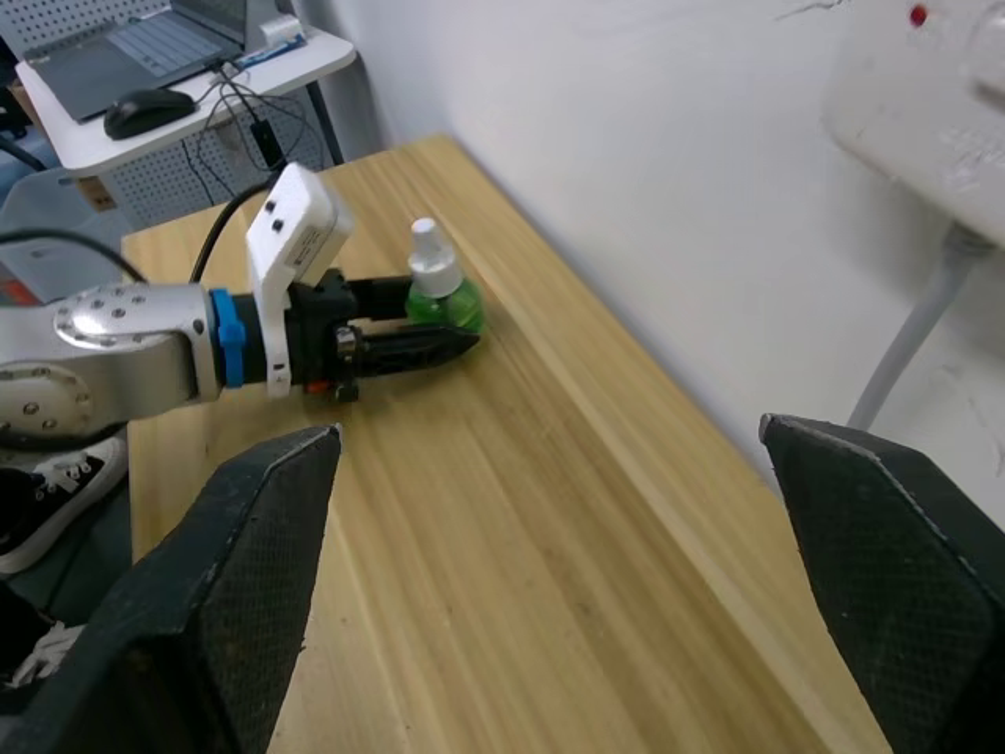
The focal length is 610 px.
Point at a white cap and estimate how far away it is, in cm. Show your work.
Position in the image: (437, 275)
Edges: (415, 222), (445, 296)
Span in the image = √((445 − 415)² + (296 − 222)²) = 80 px
True span ≈ 4.6 cm
Depth = focal length × true span ÷ span in the image = 610 × 4.6 ÷ 80 = 35.1 cm
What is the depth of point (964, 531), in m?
0.06
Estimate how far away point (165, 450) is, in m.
0.35
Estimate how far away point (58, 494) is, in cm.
107.2
